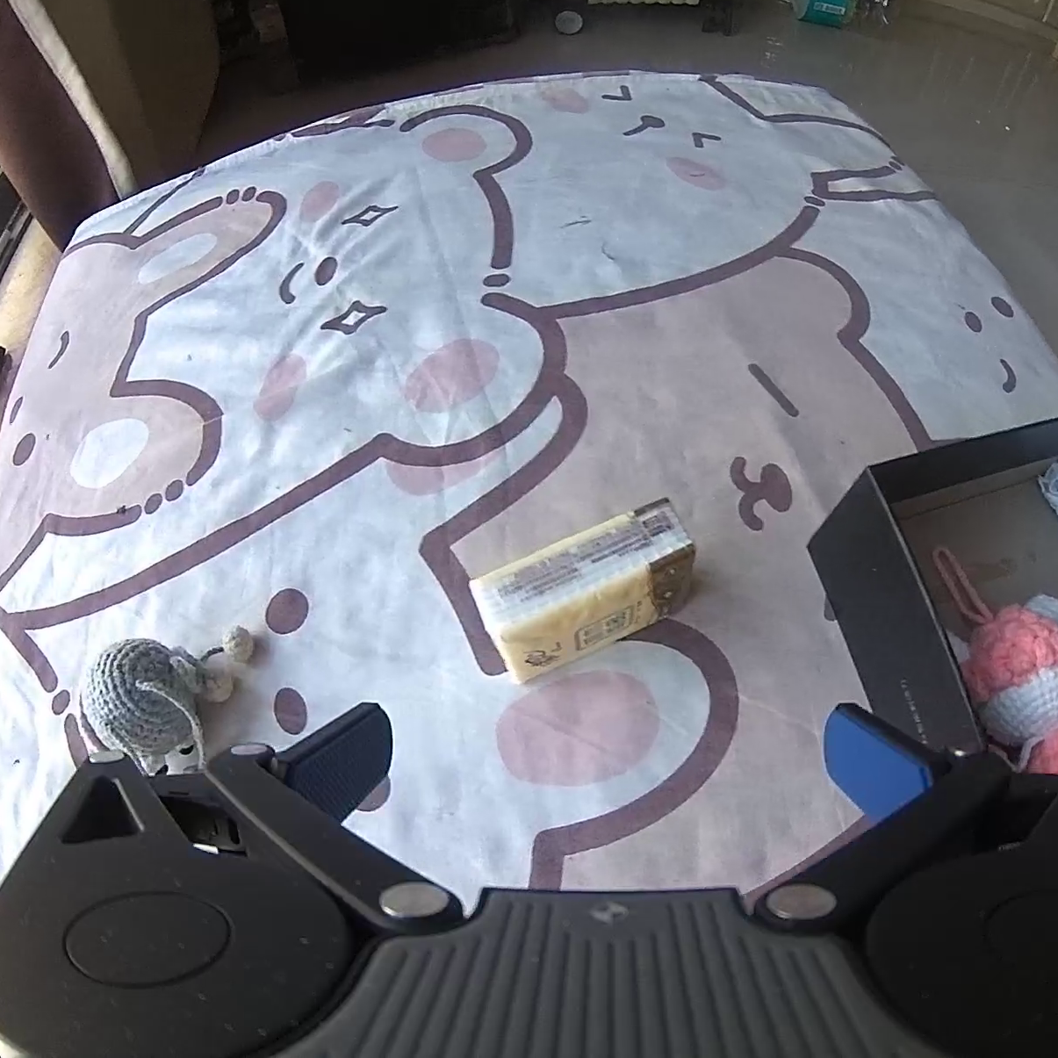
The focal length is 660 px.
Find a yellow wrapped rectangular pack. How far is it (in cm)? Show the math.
Location: (588, 598)
Endpoints: (488, 635), (694, 545)
Span in pixels = √((694 − 488)² + (635 − 545)²) = 225 px
True span ≈ 7.5 cm
Distance = focal length × true span ÷ span in pixels = 660 × 7.5 ÷ 225 = 22.0 cm
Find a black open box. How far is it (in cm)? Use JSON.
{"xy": [860, 585], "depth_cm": 24.0}
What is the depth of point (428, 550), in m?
0.273
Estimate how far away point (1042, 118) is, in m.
0.912
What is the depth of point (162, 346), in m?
0.323
